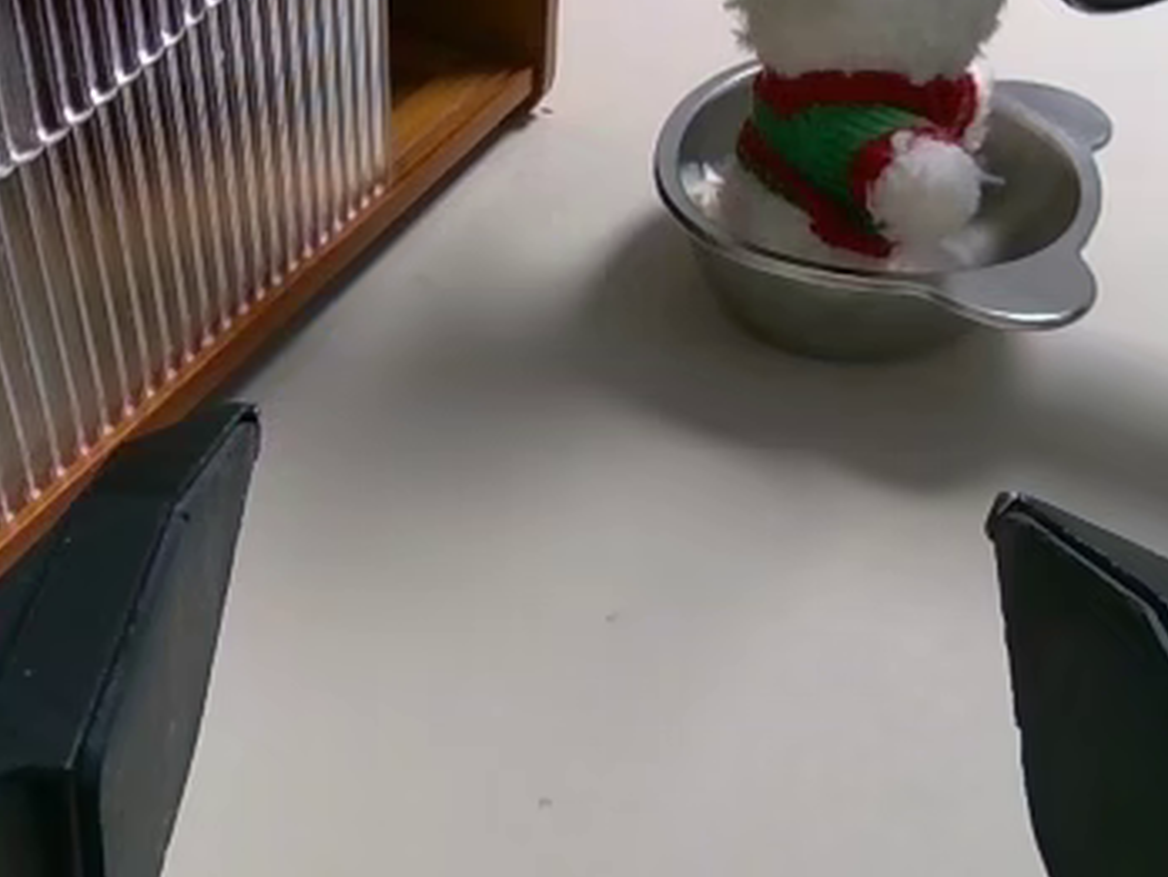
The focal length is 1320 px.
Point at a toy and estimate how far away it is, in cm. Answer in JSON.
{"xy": [868, 1], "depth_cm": 31.5}
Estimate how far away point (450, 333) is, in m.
0.351
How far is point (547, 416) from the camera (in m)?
0.325
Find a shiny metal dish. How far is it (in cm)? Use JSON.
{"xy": [845, 312], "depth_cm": 32.5}
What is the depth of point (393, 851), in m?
0.223
